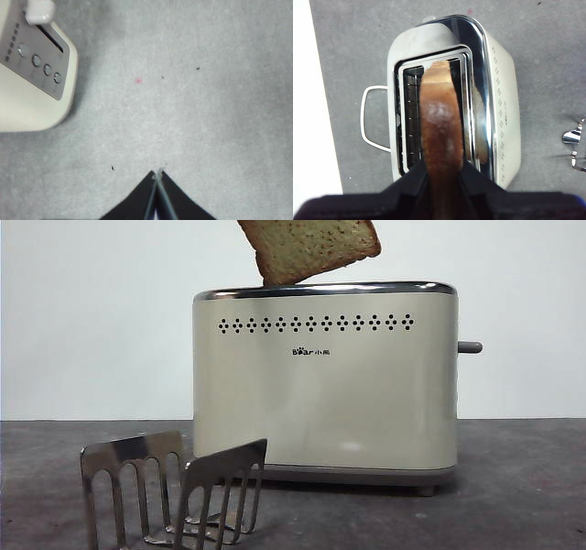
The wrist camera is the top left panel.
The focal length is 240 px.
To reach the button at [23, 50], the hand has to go left.
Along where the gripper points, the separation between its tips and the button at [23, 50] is 5.8 in.
